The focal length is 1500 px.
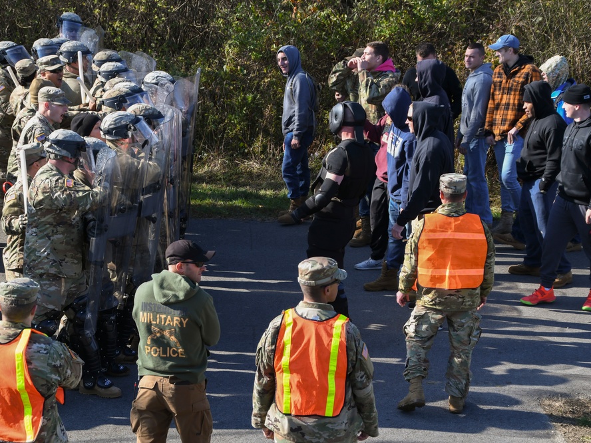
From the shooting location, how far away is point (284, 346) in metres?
7.59

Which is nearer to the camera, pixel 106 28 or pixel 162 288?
pixel 162 288

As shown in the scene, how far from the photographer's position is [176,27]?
2746 centimetres

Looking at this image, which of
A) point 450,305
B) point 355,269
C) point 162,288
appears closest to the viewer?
point 162,288

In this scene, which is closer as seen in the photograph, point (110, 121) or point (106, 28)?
point (110, 121)

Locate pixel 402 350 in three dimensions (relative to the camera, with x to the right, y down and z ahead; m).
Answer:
(0.95, 1.14, 13.18)

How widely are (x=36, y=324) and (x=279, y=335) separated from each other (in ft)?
12.5

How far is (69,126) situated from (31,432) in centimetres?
892

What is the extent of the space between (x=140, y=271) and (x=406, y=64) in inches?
539

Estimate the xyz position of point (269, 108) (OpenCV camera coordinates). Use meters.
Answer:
(-0.43, -1.91, 25.36)

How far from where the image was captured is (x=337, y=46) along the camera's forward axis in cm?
2497

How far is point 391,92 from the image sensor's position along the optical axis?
575 inches

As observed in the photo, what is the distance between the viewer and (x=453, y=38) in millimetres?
25209

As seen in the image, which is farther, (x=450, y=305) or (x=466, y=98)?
(x=466, y=98)

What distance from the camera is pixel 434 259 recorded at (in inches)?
424

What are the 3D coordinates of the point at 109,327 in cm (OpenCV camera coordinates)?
(-146, 83, 1174)

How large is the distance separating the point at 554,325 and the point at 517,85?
4535 mm

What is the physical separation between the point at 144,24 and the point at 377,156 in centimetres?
1186

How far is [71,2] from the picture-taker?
1080 inches

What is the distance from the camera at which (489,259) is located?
10909 mm

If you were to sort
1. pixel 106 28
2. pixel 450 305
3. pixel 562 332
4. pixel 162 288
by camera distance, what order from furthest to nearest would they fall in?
pixel 106 28 > pixel 562 332 > pixel 450 305 > pixel 162 288

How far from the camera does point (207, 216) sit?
20.3m

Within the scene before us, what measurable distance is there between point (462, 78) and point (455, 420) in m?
13.8
